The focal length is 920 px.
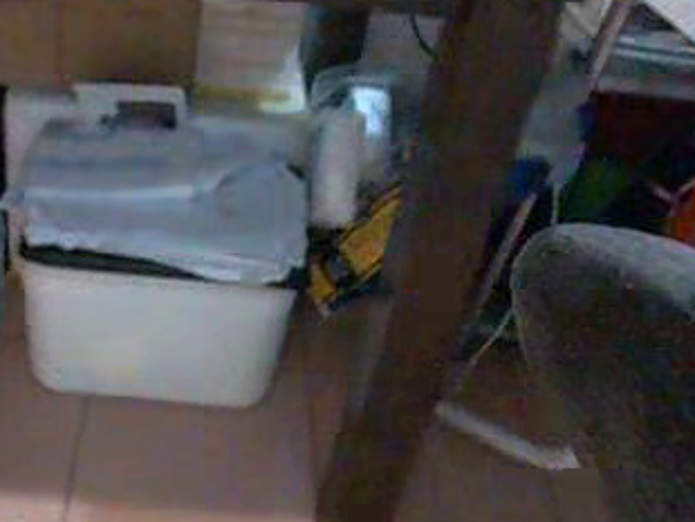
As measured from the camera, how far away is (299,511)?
3.402 feet

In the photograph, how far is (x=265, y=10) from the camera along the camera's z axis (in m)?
1.076

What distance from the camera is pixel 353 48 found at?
123.6cm

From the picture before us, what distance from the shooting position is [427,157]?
0.706 m

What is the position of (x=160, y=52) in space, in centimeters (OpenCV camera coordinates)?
(-22.9, -25.6, 108.4)

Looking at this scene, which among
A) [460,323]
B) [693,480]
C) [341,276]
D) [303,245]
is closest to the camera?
[693,480]

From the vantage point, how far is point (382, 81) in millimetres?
1220

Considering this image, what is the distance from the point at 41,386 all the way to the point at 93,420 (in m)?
0.082

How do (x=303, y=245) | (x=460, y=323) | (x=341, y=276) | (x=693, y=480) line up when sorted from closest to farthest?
(x=693, y=480), (x=460, y=323), (x=303, y=245), (x=341, y=276)

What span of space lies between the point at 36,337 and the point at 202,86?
0.372 m

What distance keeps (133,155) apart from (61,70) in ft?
0.518

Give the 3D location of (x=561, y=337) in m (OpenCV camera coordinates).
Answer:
(0.022, 0.008, 0.102)

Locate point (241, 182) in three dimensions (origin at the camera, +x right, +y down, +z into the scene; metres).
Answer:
(-0.124, -0.091, 1.050)

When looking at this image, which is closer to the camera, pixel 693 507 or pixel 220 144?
pixel 693 507

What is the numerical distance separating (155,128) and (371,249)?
0.309 meters

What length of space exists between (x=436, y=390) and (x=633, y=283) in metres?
0.762

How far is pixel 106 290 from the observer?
0.980 meters

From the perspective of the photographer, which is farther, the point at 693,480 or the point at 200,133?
the point at 200,133

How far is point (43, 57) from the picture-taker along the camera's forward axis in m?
1.058

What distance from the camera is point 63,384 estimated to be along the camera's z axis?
1.092 m

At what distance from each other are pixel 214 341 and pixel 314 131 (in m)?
0.292

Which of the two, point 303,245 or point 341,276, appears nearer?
point 303,245

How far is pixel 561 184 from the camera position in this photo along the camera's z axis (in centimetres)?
100.9
